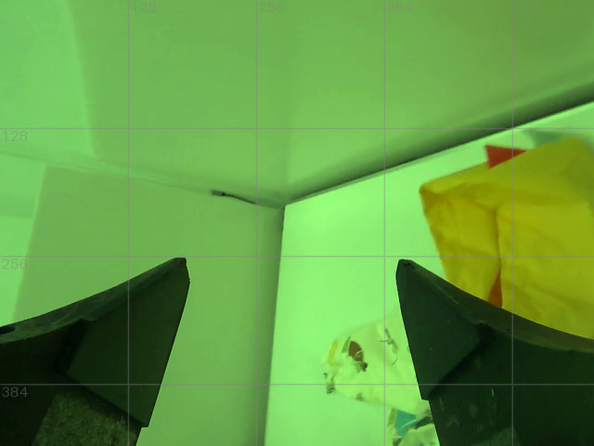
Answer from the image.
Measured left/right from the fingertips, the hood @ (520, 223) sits 25.3 cm right.
